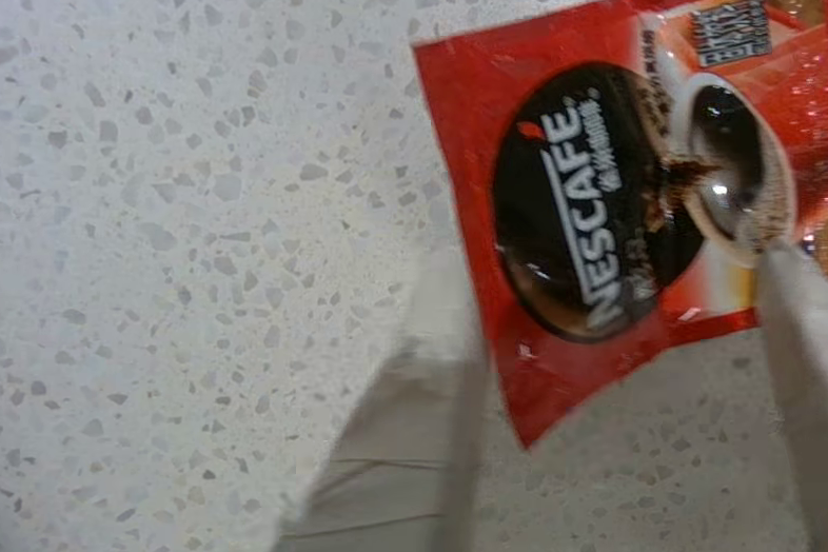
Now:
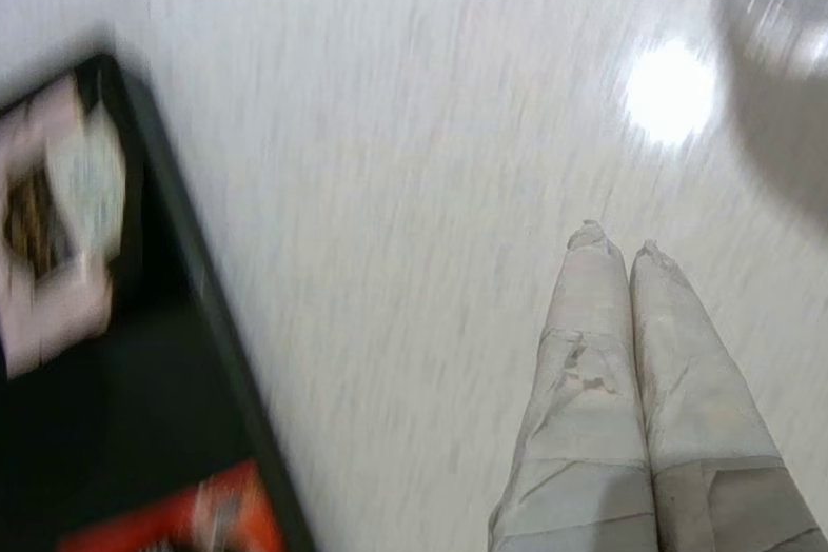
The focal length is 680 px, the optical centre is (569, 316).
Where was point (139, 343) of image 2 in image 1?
out of view
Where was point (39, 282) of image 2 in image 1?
out of view
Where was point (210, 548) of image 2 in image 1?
out of view
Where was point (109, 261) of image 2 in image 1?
out of view
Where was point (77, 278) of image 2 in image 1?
out of view
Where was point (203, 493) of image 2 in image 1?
out of view
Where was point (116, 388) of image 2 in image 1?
out of view
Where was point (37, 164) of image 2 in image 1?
out of view
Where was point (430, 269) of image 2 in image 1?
[264, 367]
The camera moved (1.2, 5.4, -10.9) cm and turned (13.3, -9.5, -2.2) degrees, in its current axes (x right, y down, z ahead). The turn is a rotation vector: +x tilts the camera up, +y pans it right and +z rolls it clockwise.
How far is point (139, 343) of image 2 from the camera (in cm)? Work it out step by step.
Match in image 1: out of view, so can't triangulate
Depth by eye: about 25.7 cm
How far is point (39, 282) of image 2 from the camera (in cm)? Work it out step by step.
Match in image 1: out of view, so can't triangulate
Depth by eye: about 25.9 cm
